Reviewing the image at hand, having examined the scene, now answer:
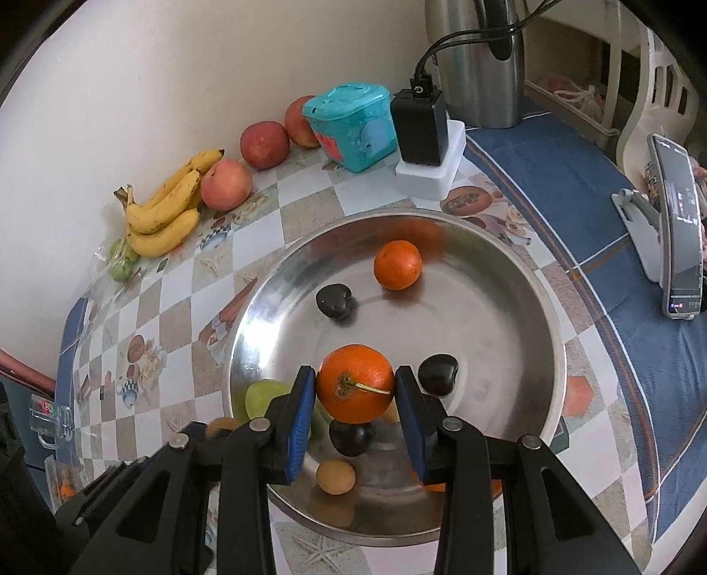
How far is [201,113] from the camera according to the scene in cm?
30.1

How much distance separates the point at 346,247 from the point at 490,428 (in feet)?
0.57

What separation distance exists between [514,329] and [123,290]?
1.844 feet

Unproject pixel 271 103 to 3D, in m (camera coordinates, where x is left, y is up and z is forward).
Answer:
(0.126, 0.315, 0.326)

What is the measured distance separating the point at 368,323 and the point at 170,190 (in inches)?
14.22

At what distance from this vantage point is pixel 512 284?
6.26 inches

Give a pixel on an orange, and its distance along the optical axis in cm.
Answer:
[355, 382], 10.7 cm

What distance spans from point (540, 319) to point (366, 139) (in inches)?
9.15

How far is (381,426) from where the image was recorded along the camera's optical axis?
0.554ft

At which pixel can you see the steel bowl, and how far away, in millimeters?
[548, 319], 133 millimeters

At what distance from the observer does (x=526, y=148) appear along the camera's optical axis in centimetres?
23.1

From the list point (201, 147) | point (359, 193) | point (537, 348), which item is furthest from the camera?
point (201, 147)

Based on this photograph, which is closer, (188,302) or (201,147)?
(188,302)

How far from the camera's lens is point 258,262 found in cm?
26.4

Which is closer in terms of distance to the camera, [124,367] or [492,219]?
[492,219]

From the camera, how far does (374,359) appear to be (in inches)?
4.50

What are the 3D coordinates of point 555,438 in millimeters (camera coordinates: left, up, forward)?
(-136, -89, 126)

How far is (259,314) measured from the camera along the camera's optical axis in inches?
8.21

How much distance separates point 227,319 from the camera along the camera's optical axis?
0.25 metres
